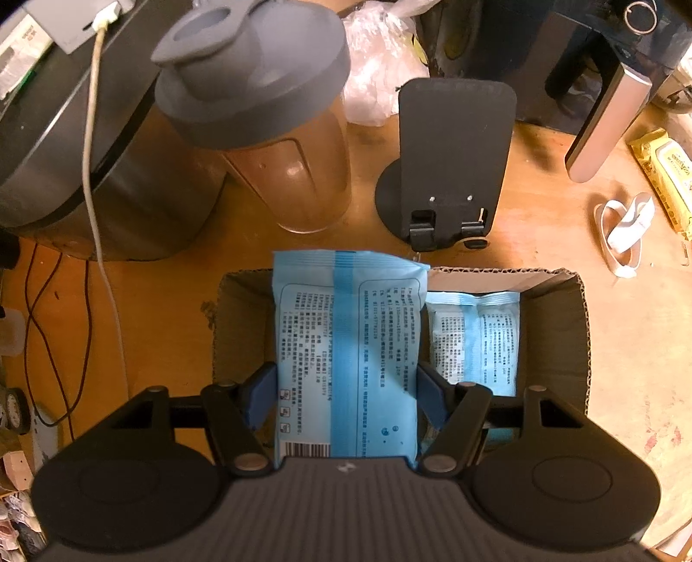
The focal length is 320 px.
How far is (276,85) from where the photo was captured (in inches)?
3.73

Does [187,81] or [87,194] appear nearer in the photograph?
[187,81]

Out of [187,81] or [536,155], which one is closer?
[187,81]

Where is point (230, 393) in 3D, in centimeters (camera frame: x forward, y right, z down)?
(9.3, -3.5, 3.2)

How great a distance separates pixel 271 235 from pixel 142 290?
145 mm

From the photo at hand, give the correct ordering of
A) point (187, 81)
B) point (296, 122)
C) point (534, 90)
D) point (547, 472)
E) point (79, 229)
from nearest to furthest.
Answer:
point (547, 472) < point (187, 81) < point (296, 122) < point (79, 229) < point (534, 90)

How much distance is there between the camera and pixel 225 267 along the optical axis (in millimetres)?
266

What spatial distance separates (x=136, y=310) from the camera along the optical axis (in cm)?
26.9

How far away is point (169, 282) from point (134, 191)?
129mm

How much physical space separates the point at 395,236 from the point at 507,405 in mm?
191

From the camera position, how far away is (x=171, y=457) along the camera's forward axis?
0.053 metres

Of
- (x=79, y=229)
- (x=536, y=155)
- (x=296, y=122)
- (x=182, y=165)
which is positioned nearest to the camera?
(x=296, y=122)

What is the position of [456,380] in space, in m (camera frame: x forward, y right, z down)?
(0.204, 0.077, 0.061)

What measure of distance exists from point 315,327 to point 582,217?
28.0 cm

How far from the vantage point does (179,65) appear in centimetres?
7.4

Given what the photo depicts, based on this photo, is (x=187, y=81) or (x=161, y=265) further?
(x=161, y=265)

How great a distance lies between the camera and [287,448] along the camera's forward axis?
0.125 meters

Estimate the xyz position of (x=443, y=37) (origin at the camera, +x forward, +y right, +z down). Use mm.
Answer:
(220, 93, -238)

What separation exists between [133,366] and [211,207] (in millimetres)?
174

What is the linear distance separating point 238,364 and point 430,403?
0.141m

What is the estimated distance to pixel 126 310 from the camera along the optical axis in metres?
0.271

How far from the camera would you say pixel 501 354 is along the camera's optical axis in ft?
0.671

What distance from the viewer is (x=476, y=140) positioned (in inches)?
5.94
